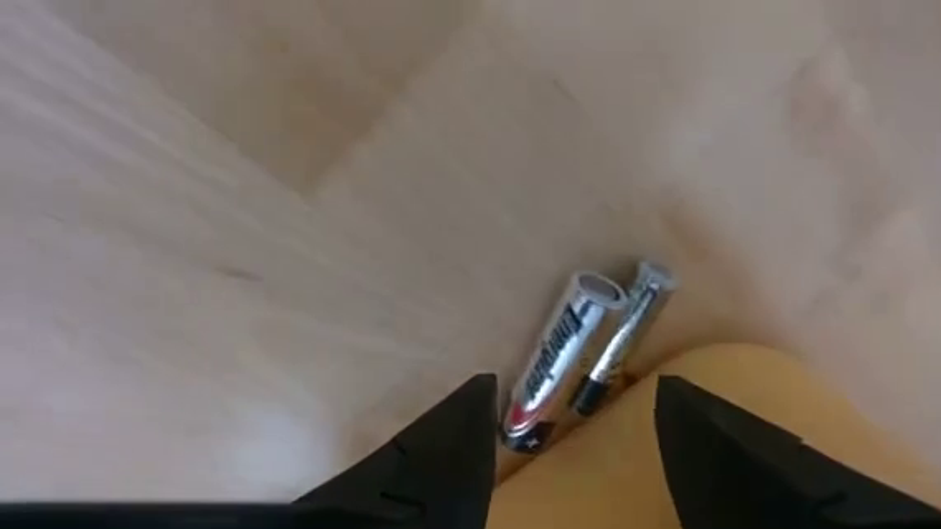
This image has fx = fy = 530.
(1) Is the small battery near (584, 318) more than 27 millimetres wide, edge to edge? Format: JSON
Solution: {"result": false}
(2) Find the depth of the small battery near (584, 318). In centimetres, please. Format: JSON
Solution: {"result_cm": 11.7}
